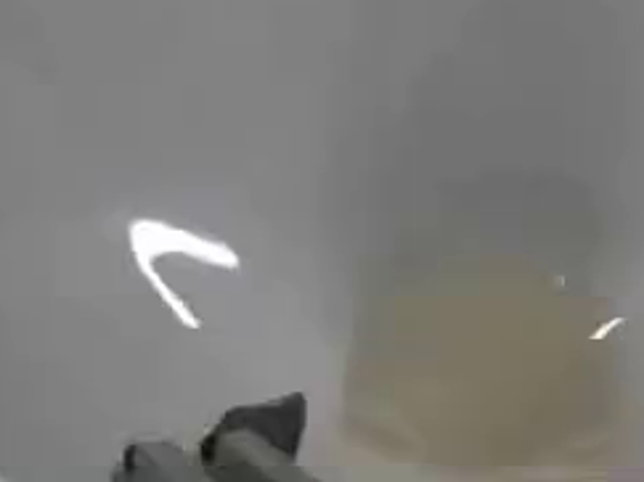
Prompt: From the camera, how far is the spot at pixel (592, 247)?
Response: approximately 9.6 inches

Prompt: From the camera, how far is the spot at pixel (467, 194)?
Response: approximately 9.6 inches

Prompt: From the camera, how far is the spot at pixel (213, 96)?
Response: approximately 9.4 inches

Prompt: From the camera, how far is the spot at pixel (375, 41)?
Response: approximately 9.2 inches

Prompt: From the camera, how far is the spot at pixel (33, 41)?
Response: approximately 9.2 inches

Prompt: From the camera, how far is the spot at pixel (637, 186)?
Response: approximately 9.4 inches

Prompt: Straight-line distance, the spot at pixel (213, 96) to the spot at pixel (467, 194)?
Response: approximately 3.0 inches

Prompt: What is the depth value of the spot at pixel (290, 25)?
Response: approximately 9.2 inches

